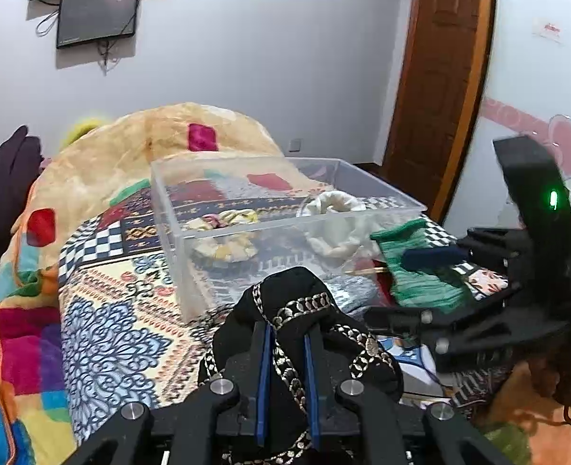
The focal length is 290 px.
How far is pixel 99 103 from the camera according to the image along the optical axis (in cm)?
114.5

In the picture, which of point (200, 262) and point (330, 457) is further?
point (200, 262)

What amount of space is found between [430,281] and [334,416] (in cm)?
18.5

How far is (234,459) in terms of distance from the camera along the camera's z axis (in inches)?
2.99

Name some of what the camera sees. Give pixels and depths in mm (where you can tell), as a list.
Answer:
- wooden door (441,92): 1701 mm
- patterned bedspread (117,330): 184 mm
- rolled beige blanket (174,139): 690 mm
- white sock (336,206)
- black cloth (298,292): 124 mm
- clear plastic box (288,228)

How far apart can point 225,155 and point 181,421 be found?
2.362 ft

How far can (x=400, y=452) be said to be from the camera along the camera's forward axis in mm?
46

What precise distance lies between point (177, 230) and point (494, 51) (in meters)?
1.467

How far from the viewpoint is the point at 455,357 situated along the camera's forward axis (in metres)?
0.126

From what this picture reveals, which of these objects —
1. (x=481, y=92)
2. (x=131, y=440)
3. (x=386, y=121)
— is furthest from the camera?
(x=386, y=121)

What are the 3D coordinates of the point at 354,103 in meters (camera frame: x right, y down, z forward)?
(0.509, -0.976, 2.018)

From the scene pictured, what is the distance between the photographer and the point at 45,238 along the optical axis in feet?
1.448

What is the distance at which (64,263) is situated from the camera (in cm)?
25.4

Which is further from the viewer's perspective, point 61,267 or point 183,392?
point 61,267

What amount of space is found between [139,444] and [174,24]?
163.8cm

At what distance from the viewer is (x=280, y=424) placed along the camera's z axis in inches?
3.35

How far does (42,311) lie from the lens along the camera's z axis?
30.6cm

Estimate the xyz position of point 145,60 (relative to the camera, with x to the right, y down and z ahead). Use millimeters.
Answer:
(-694, -875, 1166)
